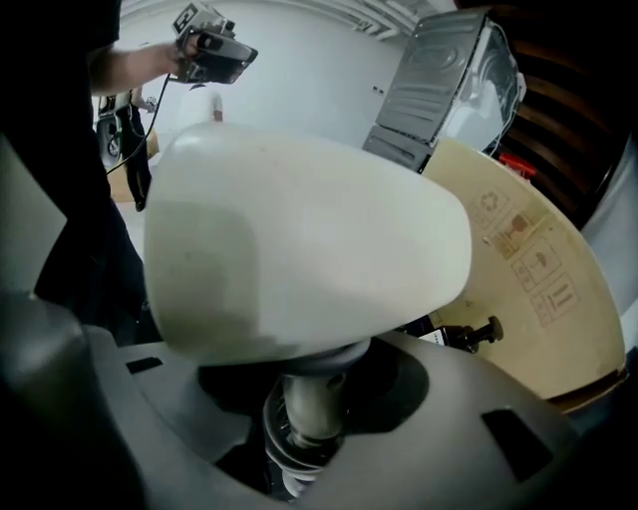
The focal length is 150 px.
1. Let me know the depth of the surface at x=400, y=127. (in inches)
Estimated at 22.5 in.
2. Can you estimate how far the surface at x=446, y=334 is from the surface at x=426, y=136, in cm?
72.8 cm or so.
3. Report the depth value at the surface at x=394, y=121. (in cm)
59.7 cm, roughly.
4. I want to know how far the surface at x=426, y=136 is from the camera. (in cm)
Roughly 46.2 cm from the viewpoint.
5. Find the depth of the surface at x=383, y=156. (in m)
Roughly 0.714 m.
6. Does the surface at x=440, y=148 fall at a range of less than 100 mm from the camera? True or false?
false
